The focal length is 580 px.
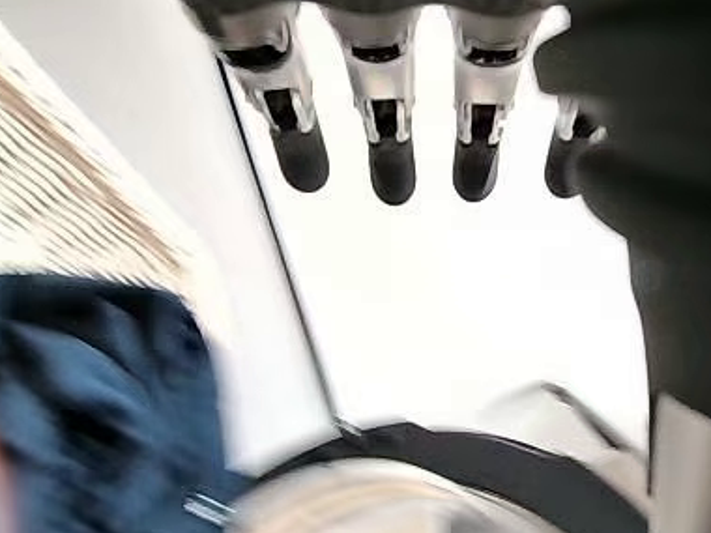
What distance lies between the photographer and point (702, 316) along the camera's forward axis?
5.7 cm

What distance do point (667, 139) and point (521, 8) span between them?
0.120 ft

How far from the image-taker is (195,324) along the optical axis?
0.242 m

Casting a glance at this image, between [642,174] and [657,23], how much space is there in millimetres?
13

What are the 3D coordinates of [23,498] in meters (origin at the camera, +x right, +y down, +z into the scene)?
(-0.096, 0.068, 0.172)

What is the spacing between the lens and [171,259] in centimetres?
33.0

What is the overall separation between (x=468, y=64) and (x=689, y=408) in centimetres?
9.6

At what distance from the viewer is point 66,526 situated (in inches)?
7.03

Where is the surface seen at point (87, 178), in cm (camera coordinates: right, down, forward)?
(-12.1, -3.8, 28.7)

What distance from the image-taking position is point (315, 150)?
6.59 inches

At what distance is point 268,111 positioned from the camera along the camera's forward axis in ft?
0.491

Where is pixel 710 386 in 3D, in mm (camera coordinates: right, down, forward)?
(38, 13, 58)

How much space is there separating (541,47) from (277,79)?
0.082 m

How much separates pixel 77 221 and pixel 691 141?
0.298 m

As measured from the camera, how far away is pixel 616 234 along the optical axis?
0.063 metres

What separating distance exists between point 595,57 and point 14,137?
26.7 centimetres

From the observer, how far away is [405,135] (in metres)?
0.168

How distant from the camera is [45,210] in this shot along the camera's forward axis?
0.293 m
